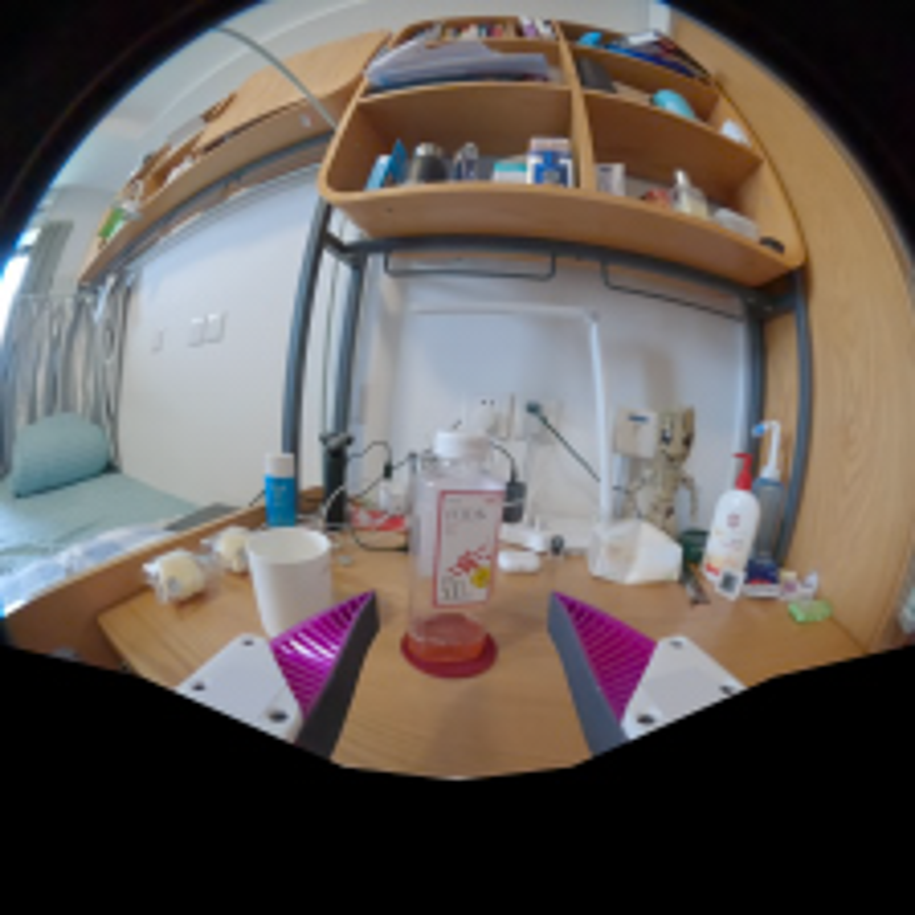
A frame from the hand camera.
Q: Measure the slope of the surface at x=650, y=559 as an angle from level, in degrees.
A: Around 75°.
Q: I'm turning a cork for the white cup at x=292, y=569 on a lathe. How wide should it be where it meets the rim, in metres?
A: Around 0.073 m.
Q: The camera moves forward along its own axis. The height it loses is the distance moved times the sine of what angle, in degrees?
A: Around 9°.
